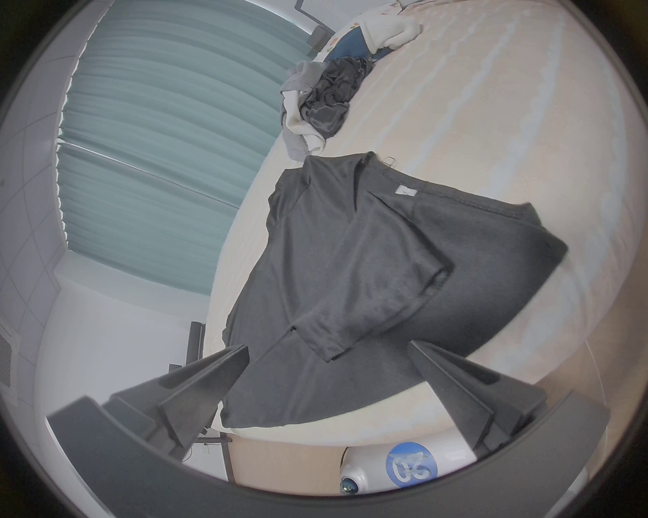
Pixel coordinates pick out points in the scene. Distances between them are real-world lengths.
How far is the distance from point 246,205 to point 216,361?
110.1 centimetres

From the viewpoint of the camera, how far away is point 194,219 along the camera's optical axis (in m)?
1.580

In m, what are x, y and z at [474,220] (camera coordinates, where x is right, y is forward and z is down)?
(0.091, 0.084, -0.023)

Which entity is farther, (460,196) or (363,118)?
(363,118)

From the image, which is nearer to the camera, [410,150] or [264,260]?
[410,150]

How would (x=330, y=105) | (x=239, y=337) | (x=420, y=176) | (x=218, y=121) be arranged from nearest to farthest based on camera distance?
1. (x=420, y=176)
2. (x=330, y=105)
3. (x=239, y=337)
4. (x=218, y=121)

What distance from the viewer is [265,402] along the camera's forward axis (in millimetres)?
201

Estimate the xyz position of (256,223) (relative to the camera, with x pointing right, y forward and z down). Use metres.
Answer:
(-0.228, 0.567, -0.121)

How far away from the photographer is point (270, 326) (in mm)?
256

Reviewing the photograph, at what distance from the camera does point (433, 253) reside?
3.90 inches

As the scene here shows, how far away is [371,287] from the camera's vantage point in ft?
0.418

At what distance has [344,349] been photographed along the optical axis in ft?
0.421

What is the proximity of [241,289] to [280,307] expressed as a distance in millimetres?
299

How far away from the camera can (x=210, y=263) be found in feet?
6.638

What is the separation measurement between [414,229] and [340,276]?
8.0cm

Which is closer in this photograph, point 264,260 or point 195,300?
point 264,260

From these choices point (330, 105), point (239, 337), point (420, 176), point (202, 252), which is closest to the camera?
point (420, 176)

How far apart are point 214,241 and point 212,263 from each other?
36.4 centimetres

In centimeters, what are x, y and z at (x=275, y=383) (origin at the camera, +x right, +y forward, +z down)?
(-6.3, 19.5, 16.3)

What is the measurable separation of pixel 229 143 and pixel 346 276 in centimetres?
170.1

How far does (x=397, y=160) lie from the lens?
16.1 cm

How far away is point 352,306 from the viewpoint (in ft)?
0.439

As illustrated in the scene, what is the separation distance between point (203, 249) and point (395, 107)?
2285mm
